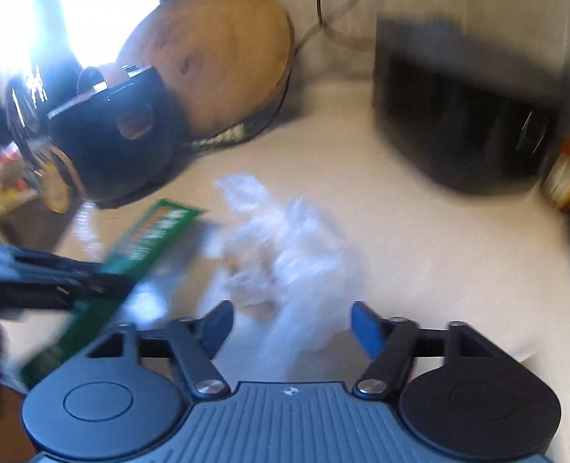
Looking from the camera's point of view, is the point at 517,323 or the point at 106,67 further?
the point at 106,67

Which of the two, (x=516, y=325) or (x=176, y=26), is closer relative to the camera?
(x=516, y=325)

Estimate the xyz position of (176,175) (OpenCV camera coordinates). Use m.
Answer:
(-0.182, -0.095, 0.431)

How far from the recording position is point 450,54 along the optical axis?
0.707 feet

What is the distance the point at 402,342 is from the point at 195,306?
20.5cm

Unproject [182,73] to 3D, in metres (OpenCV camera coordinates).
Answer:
(-0.189, -0.292, 0.421)

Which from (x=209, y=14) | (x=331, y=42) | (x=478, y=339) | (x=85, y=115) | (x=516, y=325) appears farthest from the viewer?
(x=331, y=42)

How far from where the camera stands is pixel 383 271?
25.4cm

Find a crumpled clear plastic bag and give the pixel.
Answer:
(288, 257)

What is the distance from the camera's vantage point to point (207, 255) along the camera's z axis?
0.952 feet

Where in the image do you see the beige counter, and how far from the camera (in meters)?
(436, 249), 0.267 meters

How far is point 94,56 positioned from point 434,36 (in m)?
0.729

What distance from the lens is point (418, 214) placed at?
307mm

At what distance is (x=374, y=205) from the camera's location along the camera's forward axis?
326mm

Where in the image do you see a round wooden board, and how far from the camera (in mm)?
(222, 62), 405 mm

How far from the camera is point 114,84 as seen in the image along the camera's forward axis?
0.267 m

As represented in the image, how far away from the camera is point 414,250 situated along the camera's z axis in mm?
269

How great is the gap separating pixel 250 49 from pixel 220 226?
1.019ft

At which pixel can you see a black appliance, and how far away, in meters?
[461,113], 0.250 meters

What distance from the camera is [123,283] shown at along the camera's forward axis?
21.1cm

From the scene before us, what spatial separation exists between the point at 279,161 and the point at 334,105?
0.855 ft
